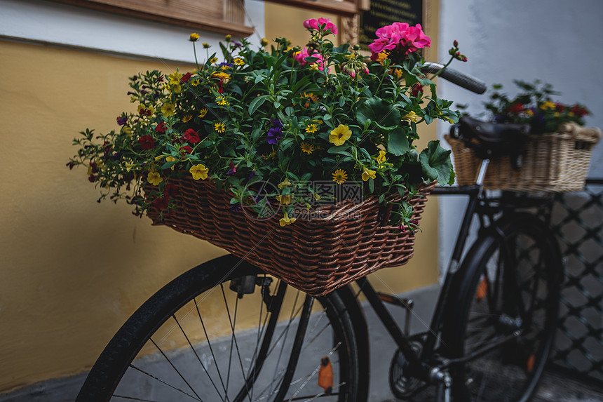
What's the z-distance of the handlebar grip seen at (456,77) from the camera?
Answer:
Around 1127 mm.
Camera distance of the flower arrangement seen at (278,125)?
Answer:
786 mm, roughly.
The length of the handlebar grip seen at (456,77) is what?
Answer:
Best guess, 142 mm.
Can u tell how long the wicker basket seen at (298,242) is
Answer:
406 mm end to end.
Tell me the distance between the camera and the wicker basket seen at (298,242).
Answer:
It's about 766 mm away.
